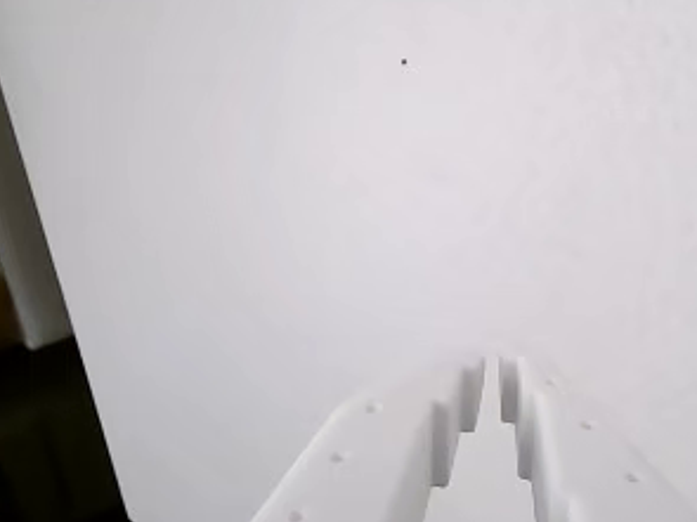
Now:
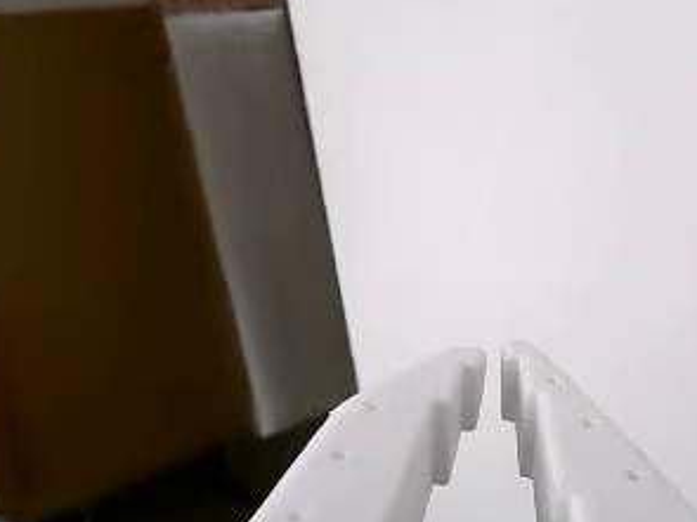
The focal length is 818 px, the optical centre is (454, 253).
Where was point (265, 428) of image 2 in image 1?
[32, 340]
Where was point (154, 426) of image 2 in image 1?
out of view
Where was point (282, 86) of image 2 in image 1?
out of view
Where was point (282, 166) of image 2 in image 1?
hidden
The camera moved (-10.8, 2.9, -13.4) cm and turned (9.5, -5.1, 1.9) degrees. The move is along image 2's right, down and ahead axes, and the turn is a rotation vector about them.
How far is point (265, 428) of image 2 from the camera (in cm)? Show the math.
Same point in image 1: (32, 340)
Lens distortion: small
Corrected for the turn = (32, 340) rotated by (-9.5, 5.1, -1.9) degrees = (114, 487)
Disparity in x = 114 - 265 = -151 px
Pixels from centre = 114 - 454 = -340 px
Depth = (focal length * move right - pixels from centre * move ahead) / disparity = (818 * (-10.8) - (-340) * (-13.4)) / (-151) = (-8834.4 - 4556) / (-151) = -13390.4 / (-151) = 88.7 cm
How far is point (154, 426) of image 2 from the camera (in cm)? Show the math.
Same point in image 1: out of view, so can't triangulate
Estimated depth: about 82.7 cm
